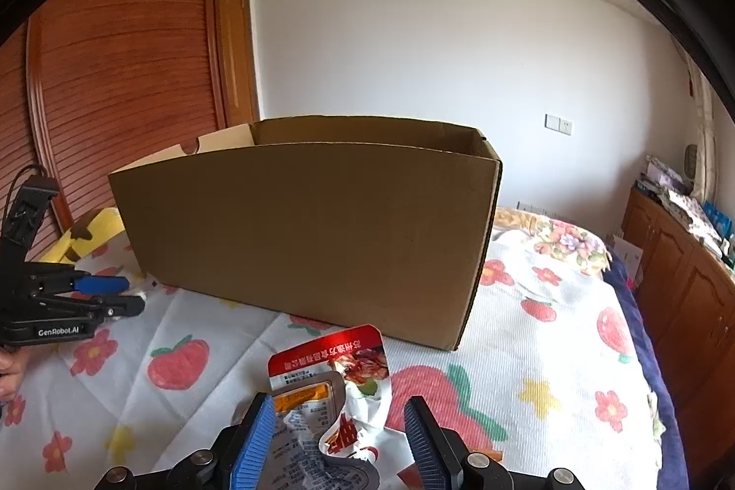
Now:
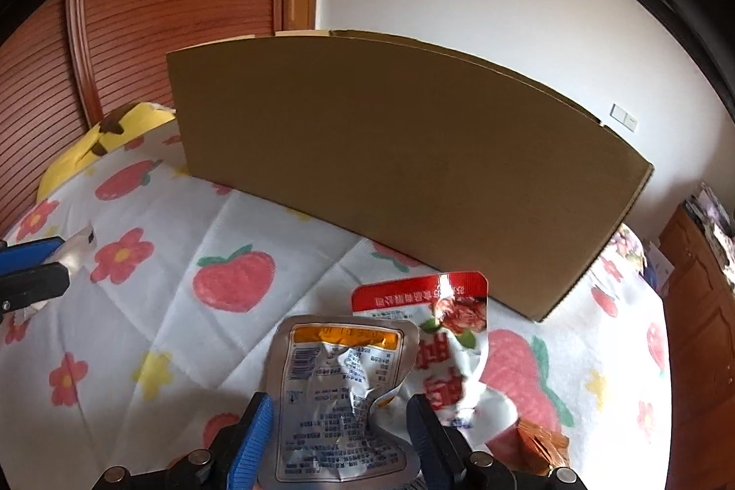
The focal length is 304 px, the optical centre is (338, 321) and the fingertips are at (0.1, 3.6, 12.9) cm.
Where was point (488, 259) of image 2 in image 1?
[386, 307]
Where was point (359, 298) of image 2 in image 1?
[273, 365]
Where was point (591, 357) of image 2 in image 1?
[522, 367]
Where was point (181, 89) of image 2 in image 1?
[123, 207]
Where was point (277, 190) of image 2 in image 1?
[213, 284]
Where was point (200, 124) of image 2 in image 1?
[142, 236]
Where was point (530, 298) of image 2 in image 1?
[437, 331]
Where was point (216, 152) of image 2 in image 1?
[159, 259]
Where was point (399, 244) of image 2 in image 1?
[311, 313]
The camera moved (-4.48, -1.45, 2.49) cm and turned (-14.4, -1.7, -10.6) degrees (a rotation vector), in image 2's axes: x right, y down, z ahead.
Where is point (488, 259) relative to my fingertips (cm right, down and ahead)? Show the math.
Match in image 1: (386, 307)
Lens distortion: too large to triangulate
Depth ≈ 15.1 cm
Right of the camera ≈ 8.3 cm
Down from the camera ≈ -3.4 cm
From the fingertips = (right, down, depth) - fingertips = (8.3, -3.4, 15.1) - (0.1, 3.6, 12.9) = (8.2, -7.0, 2.2) cm
Would closing now pinch that exact spot? no
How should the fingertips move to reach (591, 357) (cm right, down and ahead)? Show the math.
Match in image 1: (522, 367)
Lens distortion: too large to triangulate
Depth ≈ 15.0 cm
Right of the camera ≈ 16.8 cm
Down from the camera ≈ 2.4 cm
From the fingertips = (right, down, depth) - fingertips = (16.8, 2.4, 15.0) - (0.1, 3.6, 12.9) = (16.7, -1.2, 2.1) cm
Would closing now pinch that exact spot? no
